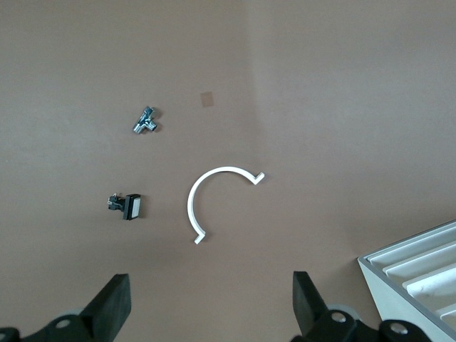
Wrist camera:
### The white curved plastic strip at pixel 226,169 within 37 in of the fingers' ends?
Yes.

